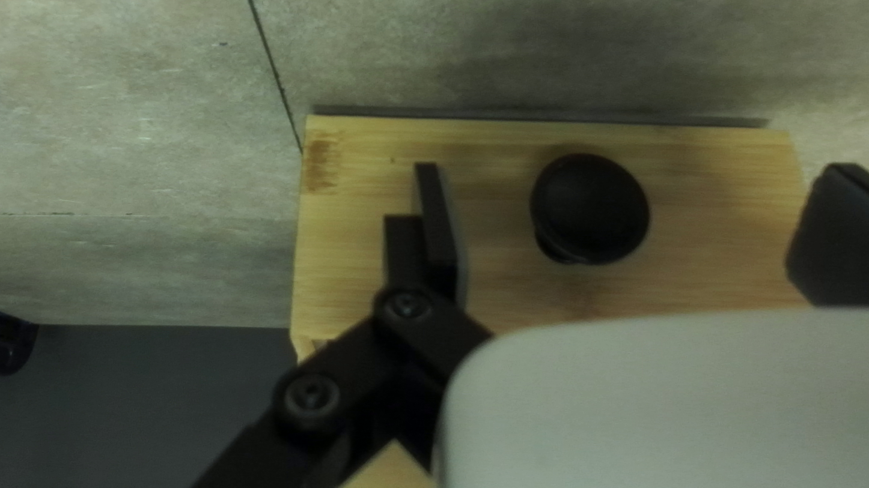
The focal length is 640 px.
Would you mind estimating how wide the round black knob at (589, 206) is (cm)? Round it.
about 3 cm
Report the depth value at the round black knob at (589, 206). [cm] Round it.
about 17 cm
